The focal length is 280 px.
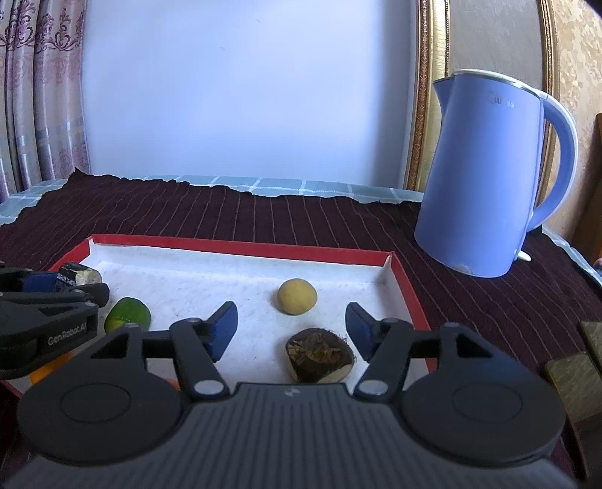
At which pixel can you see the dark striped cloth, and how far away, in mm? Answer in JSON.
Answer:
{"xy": [226, 214], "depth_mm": 394}

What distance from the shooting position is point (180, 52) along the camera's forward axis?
690mm

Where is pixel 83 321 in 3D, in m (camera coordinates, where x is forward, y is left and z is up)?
(0.117, 0.113, -0.045)

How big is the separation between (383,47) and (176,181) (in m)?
0.612

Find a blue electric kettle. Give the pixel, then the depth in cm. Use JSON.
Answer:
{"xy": [489, 177], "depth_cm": 24.3}

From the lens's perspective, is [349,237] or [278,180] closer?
[349,237]

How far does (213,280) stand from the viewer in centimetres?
25.4

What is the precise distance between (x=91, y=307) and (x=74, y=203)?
45.7 cm

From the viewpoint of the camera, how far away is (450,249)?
0.955 ft

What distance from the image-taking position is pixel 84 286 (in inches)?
6.07

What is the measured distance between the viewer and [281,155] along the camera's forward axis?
30.96 inches

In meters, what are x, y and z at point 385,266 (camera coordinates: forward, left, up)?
(0.249, -0.087, -0.026)

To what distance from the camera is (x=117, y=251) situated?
0.845ft

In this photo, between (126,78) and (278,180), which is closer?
(278,180)

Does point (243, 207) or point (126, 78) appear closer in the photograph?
point (243, 207)

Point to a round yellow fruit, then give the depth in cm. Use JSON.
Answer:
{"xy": [297, 296], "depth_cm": 21.1}

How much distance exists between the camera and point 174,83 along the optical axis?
74.4 centimetres

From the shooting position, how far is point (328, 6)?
0.556 m

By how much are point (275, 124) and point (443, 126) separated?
0.546 meters

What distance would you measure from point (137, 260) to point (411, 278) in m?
0.288
